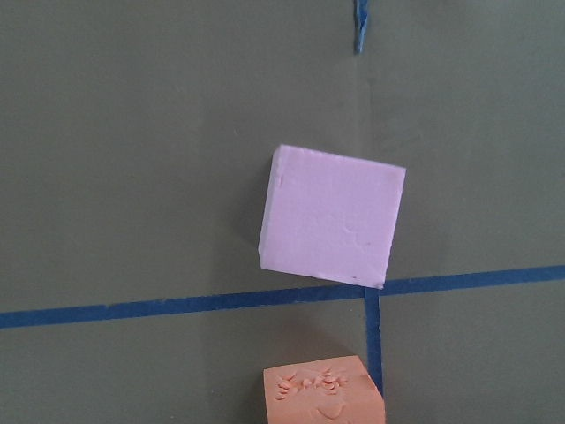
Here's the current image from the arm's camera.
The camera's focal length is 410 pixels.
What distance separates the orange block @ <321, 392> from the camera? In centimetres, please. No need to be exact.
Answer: Around 22 centimetres.
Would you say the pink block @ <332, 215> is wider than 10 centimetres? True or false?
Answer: false
